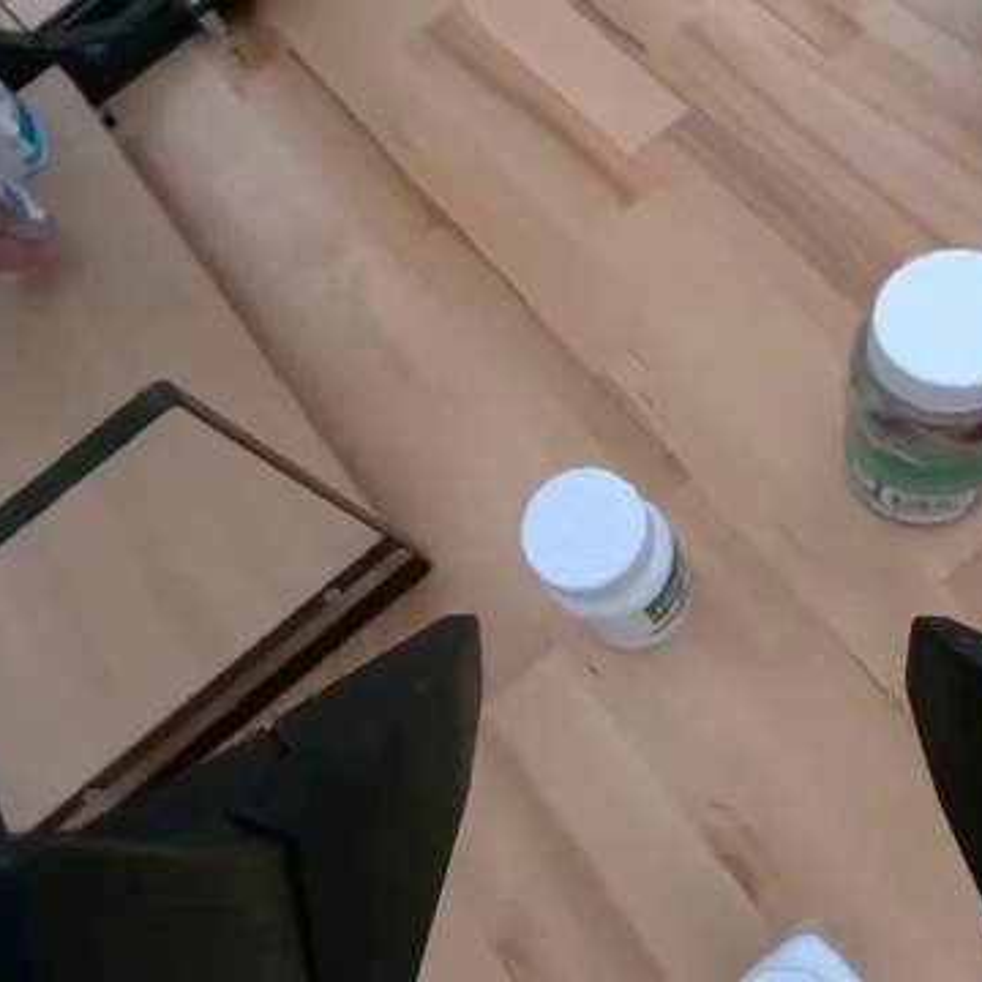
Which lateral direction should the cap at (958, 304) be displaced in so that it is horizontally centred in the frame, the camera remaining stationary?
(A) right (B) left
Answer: B
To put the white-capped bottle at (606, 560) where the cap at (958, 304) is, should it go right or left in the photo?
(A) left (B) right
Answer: B
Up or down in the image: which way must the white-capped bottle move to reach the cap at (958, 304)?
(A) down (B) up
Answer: B
